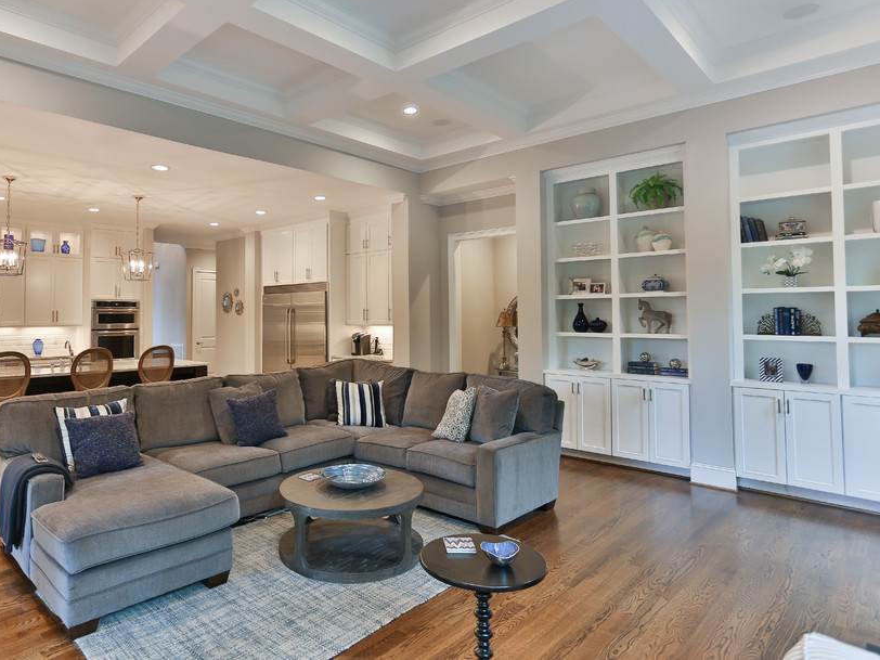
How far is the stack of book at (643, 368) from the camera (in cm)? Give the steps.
Edges: (626, 367), (659, 368)
Physical size ≈ 29.0 cm
Apparent size = √((659 − 626)² + (368 − 367)²) = 33 px
Focal length ≈ 560 px
Depth = focal length × physical size / apparent size = 560 × 29.0 / 33 = 492.1 cm
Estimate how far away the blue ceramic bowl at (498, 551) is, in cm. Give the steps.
Edges: (481, 550), (520, 548)
Physical size ≈ 14.0 cm
Apparent size = √((520 − 481)² + (550 − 548)²) = 39 px
Depth = focal length × physical size / apparent size = 560 × 14.0 / 39 = 201.0 cm
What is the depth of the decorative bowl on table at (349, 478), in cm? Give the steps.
Edges: (319, 474), (386, 474)
Physical size ≈ 38.0 cm
Apparent size = 386 − 319 = 67 px
Depth = focal length × physical size / apparent size = 560 × 38.0 / 67 = 317.6 cm
